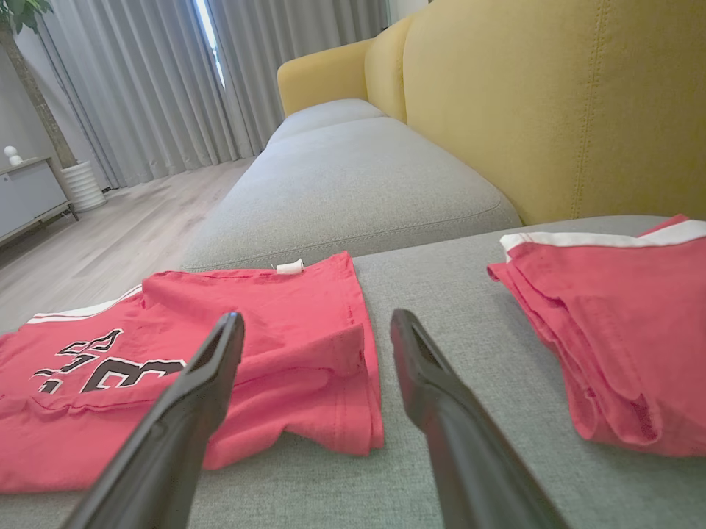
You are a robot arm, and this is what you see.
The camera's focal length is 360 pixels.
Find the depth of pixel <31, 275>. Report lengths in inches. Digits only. 66.1
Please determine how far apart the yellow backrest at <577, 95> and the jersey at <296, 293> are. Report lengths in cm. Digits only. 40.8
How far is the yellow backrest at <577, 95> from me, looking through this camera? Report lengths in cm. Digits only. 46.1
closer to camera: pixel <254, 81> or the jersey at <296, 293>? jersey at <296, 293>
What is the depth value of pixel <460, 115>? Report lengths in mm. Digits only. 826
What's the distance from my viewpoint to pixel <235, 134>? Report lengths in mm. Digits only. 3425
